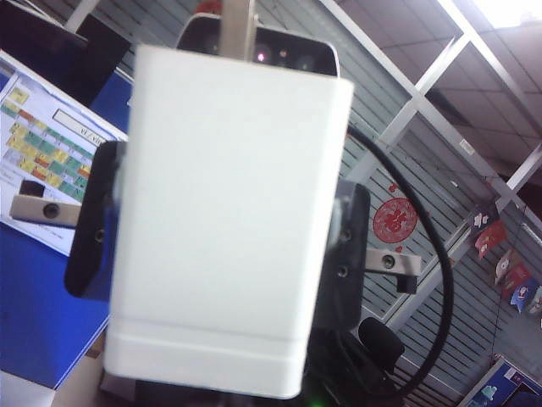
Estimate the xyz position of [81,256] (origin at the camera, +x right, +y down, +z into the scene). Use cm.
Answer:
(-7.4, 2.0, 14.6)

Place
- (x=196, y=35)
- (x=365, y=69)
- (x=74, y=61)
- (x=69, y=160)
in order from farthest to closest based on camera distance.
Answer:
(x=365, y=69)
(x=74, y=61)
(x=69, y=160)
(x=196, y=35)

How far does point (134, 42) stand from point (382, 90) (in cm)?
115.6

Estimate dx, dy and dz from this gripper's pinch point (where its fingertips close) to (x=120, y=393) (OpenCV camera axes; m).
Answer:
(-0.661, 0.767, 1.549)

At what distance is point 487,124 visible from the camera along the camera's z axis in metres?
3.24

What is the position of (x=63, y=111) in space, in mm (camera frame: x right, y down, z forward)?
(-310, -134, 558)

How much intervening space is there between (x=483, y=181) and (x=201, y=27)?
2.37 m

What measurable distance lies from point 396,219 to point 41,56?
177.4 cm

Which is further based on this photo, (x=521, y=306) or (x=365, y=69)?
(x=521, y=306)

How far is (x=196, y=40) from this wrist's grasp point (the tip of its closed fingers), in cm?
12.0

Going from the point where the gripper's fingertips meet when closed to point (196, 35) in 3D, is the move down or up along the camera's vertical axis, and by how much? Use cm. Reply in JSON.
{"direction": "up", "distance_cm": 10.5}

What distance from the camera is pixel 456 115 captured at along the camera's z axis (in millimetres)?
3455

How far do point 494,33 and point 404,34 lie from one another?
69.1cm

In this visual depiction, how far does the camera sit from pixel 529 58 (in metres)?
2.28

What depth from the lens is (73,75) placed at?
1.35 meters

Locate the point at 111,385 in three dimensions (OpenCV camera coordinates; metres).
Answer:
(-0.704, 0.762, 1.630)

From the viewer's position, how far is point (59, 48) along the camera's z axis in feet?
3.80

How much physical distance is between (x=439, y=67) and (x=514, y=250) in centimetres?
126.0

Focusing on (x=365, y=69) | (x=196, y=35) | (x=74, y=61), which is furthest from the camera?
(x=365, y=69)

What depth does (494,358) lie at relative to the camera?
2.67 m

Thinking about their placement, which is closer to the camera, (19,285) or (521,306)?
(19,285)

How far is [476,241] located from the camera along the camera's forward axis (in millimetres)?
2300

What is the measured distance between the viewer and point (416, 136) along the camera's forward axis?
6.635 feet

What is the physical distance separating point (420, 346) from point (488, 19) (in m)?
1.98

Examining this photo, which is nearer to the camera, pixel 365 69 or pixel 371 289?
pixel 365 69

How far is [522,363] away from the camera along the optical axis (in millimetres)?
2761

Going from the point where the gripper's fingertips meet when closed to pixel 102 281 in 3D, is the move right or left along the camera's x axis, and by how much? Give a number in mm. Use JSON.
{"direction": "left", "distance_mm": 57}
